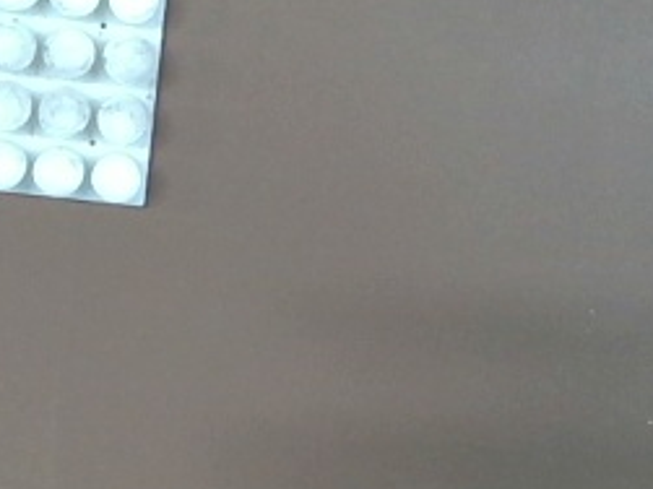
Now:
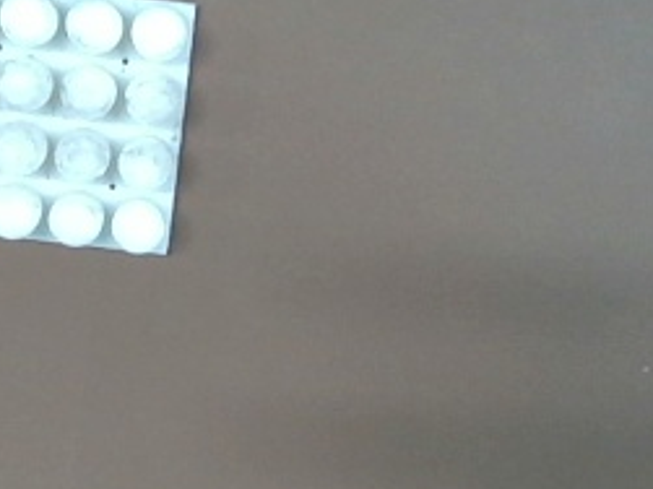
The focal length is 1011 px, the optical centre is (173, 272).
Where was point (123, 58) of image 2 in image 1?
[101, 22]
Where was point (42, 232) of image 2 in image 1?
[27, 185]
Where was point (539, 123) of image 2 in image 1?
[488, 81]
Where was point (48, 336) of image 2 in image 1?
[33, 285]
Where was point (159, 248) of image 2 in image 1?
[137, 199]
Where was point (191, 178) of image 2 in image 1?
[166, 134]
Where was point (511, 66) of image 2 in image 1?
[460, 28]
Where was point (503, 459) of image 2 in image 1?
[461, 399]
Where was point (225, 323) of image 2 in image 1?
[198, 272]
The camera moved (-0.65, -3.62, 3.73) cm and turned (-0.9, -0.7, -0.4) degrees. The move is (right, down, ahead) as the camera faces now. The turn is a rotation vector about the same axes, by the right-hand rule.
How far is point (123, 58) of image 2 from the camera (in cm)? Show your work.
Same point in image 1: (101, 22)
Lens distortion: small
With the camera's turn undone = (101, 22) rotated by (0.9, 0.7, 0.4) degrees = (115, 5)
Parallax in y = 5 - 58 = -53 px
Pixels from centre = 5 - 272 = -267 px
Depth = (focal length * move down - pixels from centre * move ahead) / parallax = (1011 * (-3.62) - (-267) * 3.73) / (-53) = (-3659.82 - (-995.91)) / (-53) = -2663.91 / (-53) = 50.3 cm
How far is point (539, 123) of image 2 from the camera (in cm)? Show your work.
Same point in image 1: (488, 81)
Lens distortion: small
With the camera's turn undone = (488, 81) rotated by (0.9, 0.7, 0.4) degrees = (504, 66)
Parallax in y = 66 - 123 = -57 px
Pixels from centre = 66 - 272 = -206 px
Depth = (focal length * move down - pixels from centre * move ahead) / parallax = (1011 * (-3.62) - (-206) * 3.73) / (-57) = (-3659.82 - (-768.38)) / (-57) = -2891.44 / (-57) = 50.7 cm
